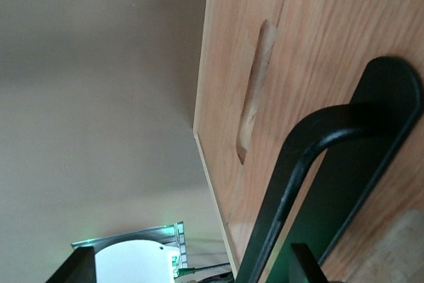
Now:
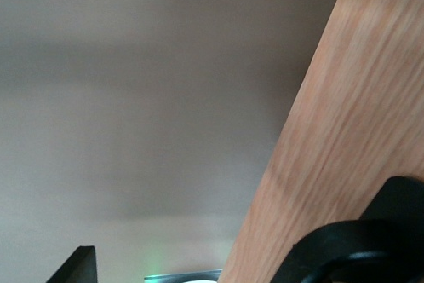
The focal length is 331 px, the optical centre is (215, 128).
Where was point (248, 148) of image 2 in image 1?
[124, 98]
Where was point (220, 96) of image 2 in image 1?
[63, 42]
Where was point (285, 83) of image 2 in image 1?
[135, 17]
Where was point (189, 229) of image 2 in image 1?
[97, 191]
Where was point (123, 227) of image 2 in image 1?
[22, 197]
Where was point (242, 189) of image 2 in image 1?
[137, 143]
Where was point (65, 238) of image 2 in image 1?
out of view
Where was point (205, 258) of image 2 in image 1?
[129, 219]
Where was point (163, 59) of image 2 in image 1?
out of view
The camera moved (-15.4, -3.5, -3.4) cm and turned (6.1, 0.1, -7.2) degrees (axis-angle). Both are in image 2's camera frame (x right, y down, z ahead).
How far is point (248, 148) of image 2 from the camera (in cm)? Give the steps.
Same point in image 1: (124, 98)
Lens distortion: small
Without the rotation = (124, 98) rotated by (-6.1, -0.1, 7.2) degrees = (126, 122)
Disparity in x = 126 - 248 = -122 px
Pixels from centre = 126 - 215 = -89 px
Depth = (focal length · move right - pixels from centre · move ahead) / disparity = (331 · (-15.4) - (-89) · (-3.4)) / (-122) = (-5097.4 - 302.6) / (-122) = -5400 / (-122) = 44.3 cm
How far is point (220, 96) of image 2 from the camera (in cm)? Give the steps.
Same point in image 1: (63, 42)
Lens distortion: small
Without the rotation = (63, 42) rotated by (-6.1, -0.1, 7.2) degrees = (76, 61)
Disparity in x = 76 - 220 = -144 px
Pixels from centre = 76 - 215 = -139 px
Depth = (focal length · move right - pixels from centre · move ahead) / disparity = (331 · (-15.4) - (-139) · (-3.4)) / (-144) = (-5097.4 - 472.6) / (-144) = -5570 / (-144) = 38.7 cm
